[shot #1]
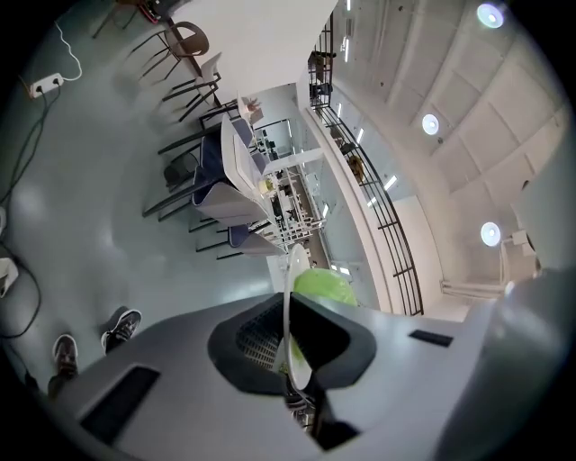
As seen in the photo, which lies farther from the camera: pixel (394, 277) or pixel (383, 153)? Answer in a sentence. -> Of pixel (394, 277) and pixel (383, 153), the one with the larger depth is pixel (383, 153).
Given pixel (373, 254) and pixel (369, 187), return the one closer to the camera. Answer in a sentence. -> Comparing pixel (373, 254) with pixel (369, 187), the nearer to the camera is pixel (373, 254).
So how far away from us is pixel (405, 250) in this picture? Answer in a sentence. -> Pixel (405, 250) appears at a camera distance of 295 cm.
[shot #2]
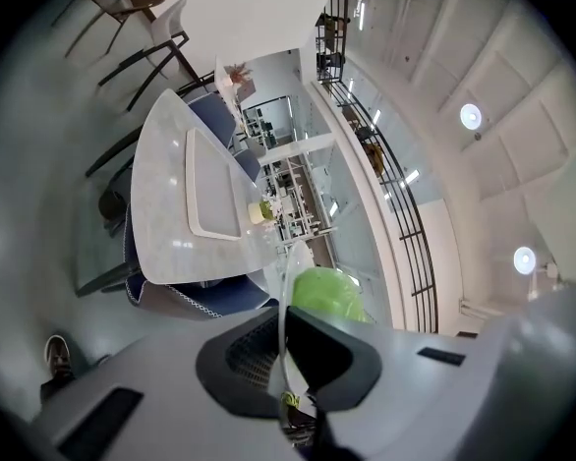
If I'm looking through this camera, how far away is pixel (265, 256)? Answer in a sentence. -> From where the picture was taken, pixel (265, 256) is about 95 cm away.
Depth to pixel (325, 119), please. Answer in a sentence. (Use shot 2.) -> The camera's distance to pixel (325, 119) comes out to 327 cm.
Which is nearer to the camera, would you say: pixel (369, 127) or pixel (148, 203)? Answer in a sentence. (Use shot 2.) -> Comparing pixel (369, 127) with pixel (148, 203), the nearer to the camera is pixel (148, 203).
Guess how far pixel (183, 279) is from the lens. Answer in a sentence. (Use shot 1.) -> Pixel (183, 279) lies at roughly 93 cm from the camera.
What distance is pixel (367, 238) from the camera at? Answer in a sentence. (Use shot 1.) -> Pixel (367, 238) has a depth from the camera of 302 cm.
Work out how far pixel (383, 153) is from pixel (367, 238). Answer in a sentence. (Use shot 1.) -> The vector from pixel (383, 153) to pixel (367, 238) has a length of 385 cm.
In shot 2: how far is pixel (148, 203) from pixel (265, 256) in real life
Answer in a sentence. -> Taking depth into account, pixel (265, 256) and pixel (148, 203) are 76 cm apart.
